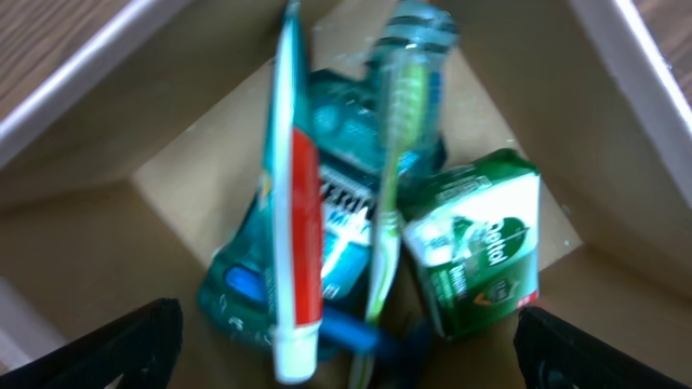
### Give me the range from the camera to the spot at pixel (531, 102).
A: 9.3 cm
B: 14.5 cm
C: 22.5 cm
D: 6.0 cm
B

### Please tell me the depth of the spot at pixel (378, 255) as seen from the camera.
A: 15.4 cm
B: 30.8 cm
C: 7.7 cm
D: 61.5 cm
A

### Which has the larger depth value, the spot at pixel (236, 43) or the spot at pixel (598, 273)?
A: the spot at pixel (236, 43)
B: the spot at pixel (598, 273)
B

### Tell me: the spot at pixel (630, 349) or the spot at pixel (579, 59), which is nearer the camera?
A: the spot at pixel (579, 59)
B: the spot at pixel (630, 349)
A

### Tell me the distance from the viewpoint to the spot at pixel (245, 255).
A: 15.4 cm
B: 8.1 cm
A

